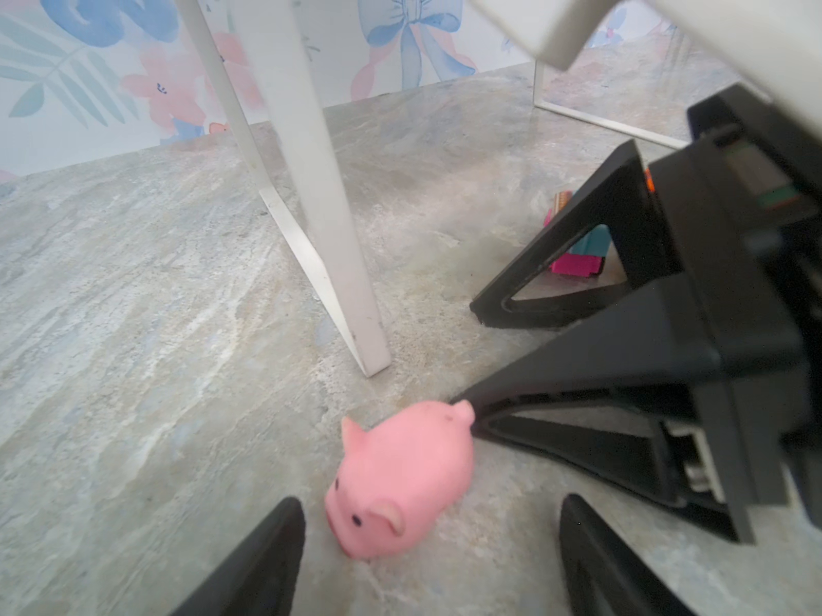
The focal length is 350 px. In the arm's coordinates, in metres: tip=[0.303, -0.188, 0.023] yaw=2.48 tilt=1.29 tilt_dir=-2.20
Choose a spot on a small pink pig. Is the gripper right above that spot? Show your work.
Small pink pig: pixel (407, 465)
Spot straight below the gripper: (429, 514)
Gap right in the picture: about -0.005 m
Gap up in the picture: about 0.008 m
Picture right, in the arm's axes = (cos(yaw), sin(yaw)) = (cos(2.48), sin(2.48)) = (-0.789, 0.614)
Picture up, in the arm's axes = (-sin(yaw), cos(yaw)) = (-0.614, -0.789)
Move = gap right * picture right + gap up * picture up = -0.005 * (-0.789, 0.614) + 0.008 * (-0.614, -0.789) = (-0.001, -0.009) m
Target = tip + move = (0.303, -0.188) + (-0.001, -0.009) = (0.302, -0.197) m
Length of the move = sqrt((-0.001)^2 + (-0.009)^2) = 0.009 m
Lined up (within 0.02 m)? 0.009 < 0.02, so yes
